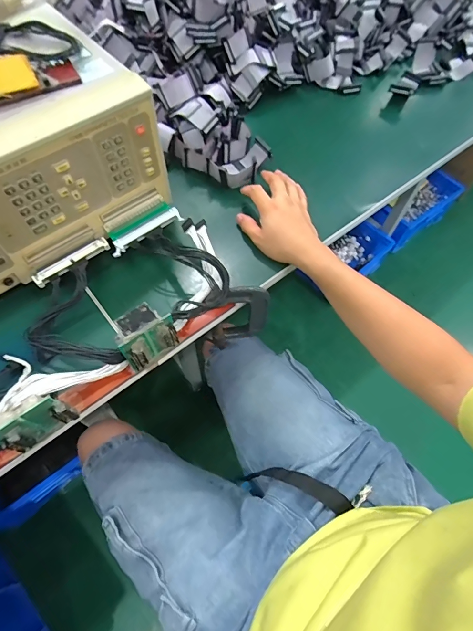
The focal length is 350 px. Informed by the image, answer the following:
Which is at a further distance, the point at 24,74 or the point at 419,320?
the point at 419,320

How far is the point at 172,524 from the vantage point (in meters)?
0.488

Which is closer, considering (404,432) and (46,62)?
(46,62)

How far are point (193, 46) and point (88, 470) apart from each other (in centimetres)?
74.6

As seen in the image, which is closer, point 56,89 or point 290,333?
point 56,89

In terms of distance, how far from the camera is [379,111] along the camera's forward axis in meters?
0.729

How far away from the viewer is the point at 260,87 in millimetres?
674

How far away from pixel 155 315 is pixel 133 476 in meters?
0.299

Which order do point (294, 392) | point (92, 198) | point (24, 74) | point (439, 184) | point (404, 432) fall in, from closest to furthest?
point (24, 74) → point (92, 198) → point (294, 392) → point (404, 432) → point (439, 184)

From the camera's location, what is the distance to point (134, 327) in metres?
0.371

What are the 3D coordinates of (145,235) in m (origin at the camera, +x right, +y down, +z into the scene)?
(-0.125, -0.110, 0.485)

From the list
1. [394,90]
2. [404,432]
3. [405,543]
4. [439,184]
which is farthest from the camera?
[439,184]

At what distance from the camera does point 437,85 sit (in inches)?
29.39

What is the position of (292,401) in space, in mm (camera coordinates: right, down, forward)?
(89, 138, 568)

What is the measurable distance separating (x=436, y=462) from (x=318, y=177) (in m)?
0.965

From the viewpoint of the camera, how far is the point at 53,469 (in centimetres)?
102.2

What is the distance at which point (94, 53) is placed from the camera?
42.3 centimetres

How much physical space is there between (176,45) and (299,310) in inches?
34.46

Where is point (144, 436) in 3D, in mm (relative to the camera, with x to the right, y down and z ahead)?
(-161, 212, 620)

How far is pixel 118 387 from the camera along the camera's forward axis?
0.421 metres

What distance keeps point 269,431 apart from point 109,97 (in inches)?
19.48

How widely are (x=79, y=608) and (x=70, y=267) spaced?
1008 mm

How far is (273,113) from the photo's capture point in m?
0.765
